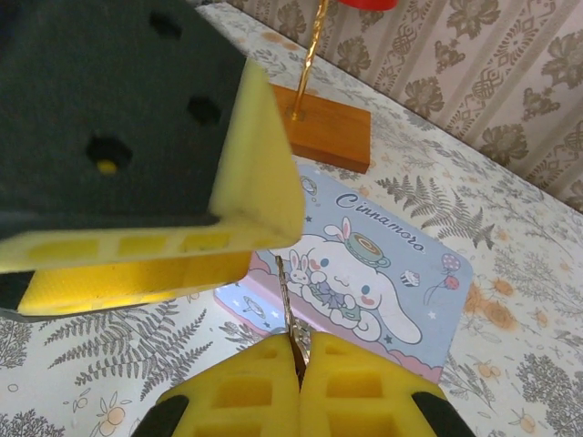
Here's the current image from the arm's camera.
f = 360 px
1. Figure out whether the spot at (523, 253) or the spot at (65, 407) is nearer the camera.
spot at (65, 407)
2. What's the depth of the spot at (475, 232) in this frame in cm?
42.8
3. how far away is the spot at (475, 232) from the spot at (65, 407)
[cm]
43.3
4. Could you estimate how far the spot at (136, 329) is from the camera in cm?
27.3
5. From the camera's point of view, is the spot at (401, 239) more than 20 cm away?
yes
